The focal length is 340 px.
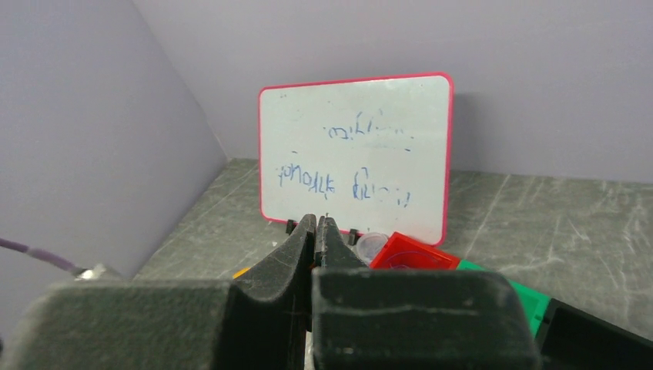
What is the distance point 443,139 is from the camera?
558 mm

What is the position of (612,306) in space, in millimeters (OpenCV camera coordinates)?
(405, 177, 478)

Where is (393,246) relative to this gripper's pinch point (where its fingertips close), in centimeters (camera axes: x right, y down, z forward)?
(11.0, 8.8, 42.0)

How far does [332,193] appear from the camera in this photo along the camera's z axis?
0.679 meters

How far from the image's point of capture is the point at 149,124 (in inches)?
32.76

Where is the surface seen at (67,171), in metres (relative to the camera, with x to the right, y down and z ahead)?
(-0.544, -0.024, 0.678)

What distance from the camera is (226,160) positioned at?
3.536ft

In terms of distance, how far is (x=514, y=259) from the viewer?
0.568 meters

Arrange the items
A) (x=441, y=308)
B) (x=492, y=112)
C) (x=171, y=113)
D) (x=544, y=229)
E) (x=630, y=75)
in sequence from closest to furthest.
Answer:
(x=441, y=308), (x=630, y=75), (x=544, y=229), (x=492, y=112), (x=171, y=113)

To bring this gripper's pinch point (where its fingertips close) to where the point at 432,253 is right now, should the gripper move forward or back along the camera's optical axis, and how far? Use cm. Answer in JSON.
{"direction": "forward", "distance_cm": 38.5}

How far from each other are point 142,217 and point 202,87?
1.225 feet

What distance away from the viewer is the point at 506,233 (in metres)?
0.608

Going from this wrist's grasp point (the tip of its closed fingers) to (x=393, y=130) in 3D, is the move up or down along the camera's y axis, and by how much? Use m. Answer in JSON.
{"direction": "up", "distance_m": 0.113}

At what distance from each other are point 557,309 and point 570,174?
0.337 meters

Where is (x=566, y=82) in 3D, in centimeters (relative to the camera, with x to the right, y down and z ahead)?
(38.4, -16.6, 54.3)

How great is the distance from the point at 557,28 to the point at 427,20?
194 millimetres

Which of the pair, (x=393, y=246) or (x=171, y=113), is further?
(x=171, y=113)

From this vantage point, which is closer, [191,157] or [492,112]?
[492,112]

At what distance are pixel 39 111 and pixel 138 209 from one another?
0.939 ft

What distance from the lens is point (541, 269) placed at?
1.779 ft

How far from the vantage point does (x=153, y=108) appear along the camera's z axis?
838mm

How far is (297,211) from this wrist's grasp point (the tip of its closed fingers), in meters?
0.584

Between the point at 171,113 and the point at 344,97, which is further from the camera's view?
the point at 171,113

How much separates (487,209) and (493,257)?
11.0 centimetres

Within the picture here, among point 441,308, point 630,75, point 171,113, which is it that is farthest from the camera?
point 171,113

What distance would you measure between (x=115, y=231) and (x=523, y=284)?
84.8 cm

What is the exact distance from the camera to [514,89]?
0.584 metres
